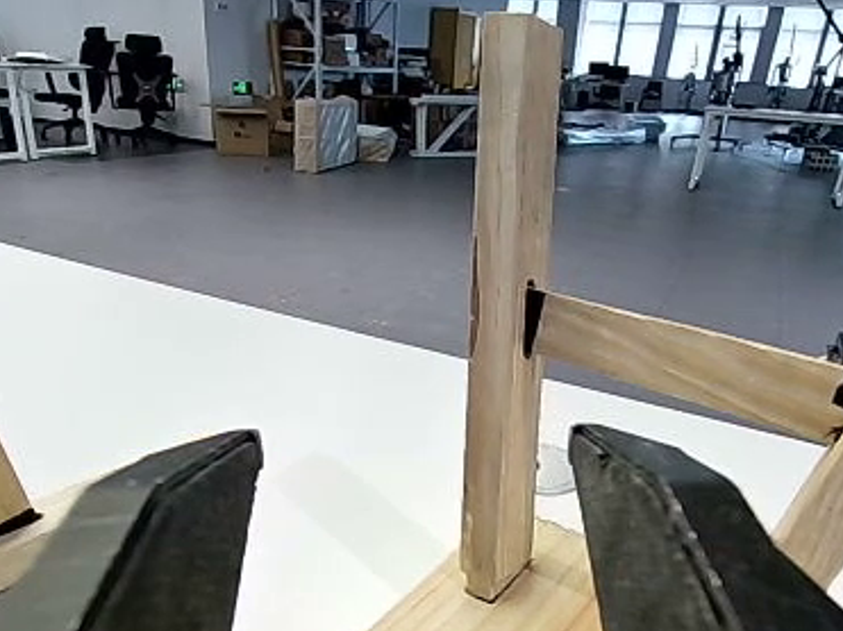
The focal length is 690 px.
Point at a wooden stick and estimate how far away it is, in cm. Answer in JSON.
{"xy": [521, 51], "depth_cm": 21.7}
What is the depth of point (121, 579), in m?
0.06
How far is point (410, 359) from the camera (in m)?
0.57
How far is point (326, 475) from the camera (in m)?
0.41
